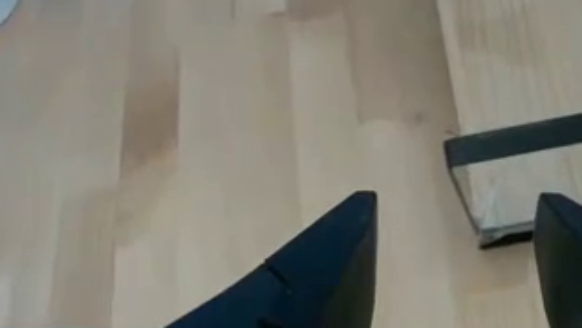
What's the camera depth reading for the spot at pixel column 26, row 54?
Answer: Looks like 564 mm.
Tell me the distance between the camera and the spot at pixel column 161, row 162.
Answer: 475 mm from the camera.
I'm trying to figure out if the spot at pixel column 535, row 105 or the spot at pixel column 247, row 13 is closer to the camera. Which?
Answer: The spot at pixel column 535, row 105 is closer.
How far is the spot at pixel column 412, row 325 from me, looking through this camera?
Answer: About 369 mm.
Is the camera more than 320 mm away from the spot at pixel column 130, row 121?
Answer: Yes.
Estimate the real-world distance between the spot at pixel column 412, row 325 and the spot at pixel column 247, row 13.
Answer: Roughly 283 mm in a straight line.
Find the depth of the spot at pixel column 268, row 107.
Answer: The depth is 460 mm.
